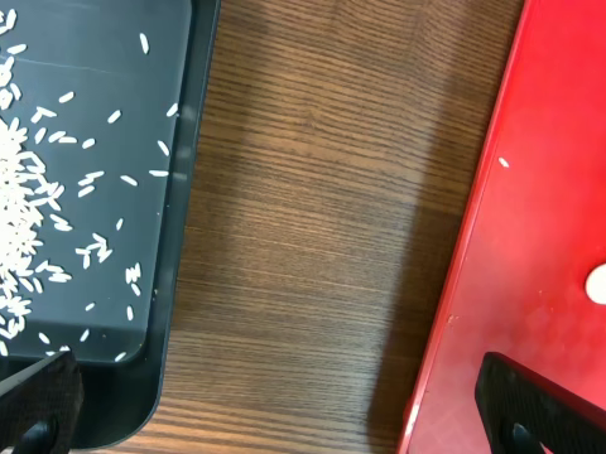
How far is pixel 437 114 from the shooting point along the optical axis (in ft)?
0.618

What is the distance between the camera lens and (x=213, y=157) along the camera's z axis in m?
0.170

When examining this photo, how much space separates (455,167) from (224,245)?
114 millimetres

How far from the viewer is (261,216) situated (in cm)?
18.1

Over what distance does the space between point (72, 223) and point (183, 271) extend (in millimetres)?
49

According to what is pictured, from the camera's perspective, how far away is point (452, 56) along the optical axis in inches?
7.22

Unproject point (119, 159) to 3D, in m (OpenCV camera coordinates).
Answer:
(-0.073, -0.027, 0.159)

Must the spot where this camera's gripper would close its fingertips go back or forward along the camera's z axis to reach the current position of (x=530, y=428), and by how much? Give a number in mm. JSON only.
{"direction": "back", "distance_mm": 17}

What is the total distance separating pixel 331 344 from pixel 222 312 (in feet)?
0.188

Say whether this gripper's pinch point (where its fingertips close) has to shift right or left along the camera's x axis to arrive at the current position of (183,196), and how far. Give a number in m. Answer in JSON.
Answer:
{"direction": "left", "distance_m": 0.038}

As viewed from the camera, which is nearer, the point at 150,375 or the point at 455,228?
the point at 150,375

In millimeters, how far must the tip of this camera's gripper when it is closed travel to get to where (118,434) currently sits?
90

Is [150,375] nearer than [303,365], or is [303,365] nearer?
[150,375]

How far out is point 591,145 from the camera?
0.682 ft

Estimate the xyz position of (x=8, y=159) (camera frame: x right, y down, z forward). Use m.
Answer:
(-0.112, -0.026, 0.149)

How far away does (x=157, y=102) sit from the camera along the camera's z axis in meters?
0.157

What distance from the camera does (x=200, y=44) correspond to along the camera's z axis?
15.4cm

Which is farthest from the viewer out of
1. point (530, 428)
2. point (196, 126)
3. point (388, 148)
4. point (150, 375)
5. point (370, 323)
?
point (370, 323)

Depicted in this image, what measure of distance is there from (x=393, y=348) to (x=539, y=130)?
0.128 metres

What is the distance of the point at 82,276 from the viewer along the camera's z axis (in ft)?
0.546

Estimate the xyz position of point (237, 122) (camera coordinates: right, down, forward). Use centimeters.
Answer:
(-2.7, -4.3, 16.9)

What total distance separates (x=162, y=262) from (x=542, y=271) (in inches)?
7.56

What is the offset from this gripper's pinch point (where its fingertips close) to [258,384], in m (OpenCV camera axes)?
(-0.017, 0.043, 0.106)

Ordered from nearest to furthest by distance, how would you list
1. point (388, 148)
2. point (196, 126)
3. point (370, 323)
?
1. point (196, 126)
2. point (388, 148)
3. point (370, 323)

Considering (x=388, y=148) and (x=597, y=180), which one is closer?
(x=388, y=148)

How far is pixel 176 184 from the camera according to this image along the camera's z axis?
0.164 metres

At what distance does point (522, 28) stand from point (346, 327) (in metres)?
0.158
